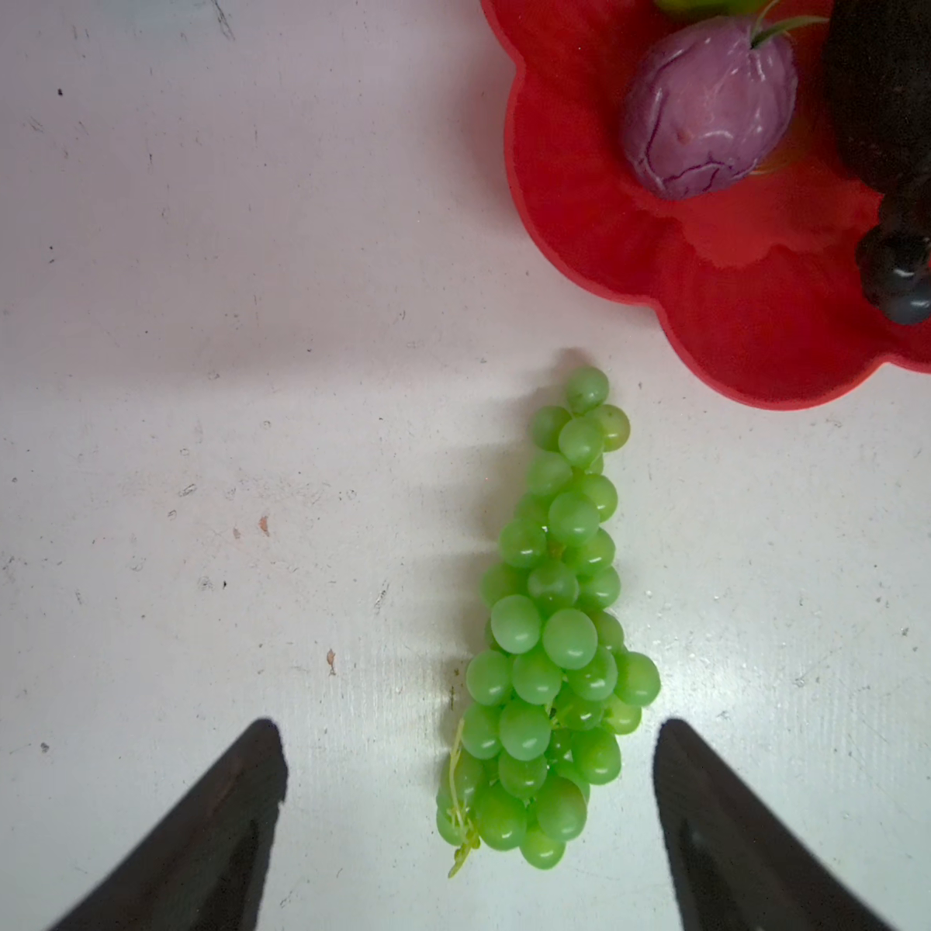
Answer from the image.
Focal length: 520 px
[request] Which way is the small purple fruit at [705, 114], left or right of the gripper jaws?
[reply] right
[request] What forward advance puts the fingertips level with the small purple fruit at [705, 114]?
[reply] 14.7 centimetres
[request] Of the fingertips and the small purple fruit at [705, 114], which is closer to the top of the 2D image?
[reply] the small purple fruit at [705, 114]
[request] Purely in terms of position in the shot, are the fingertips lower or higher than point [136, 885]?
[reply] higher
